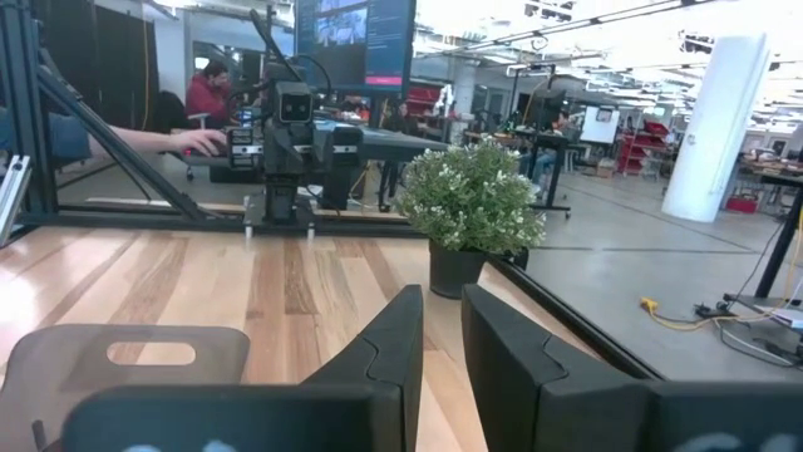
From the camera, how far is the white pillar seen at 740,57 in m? 4.49 m.
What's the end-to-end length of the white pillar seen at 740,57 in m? 2.10 m.
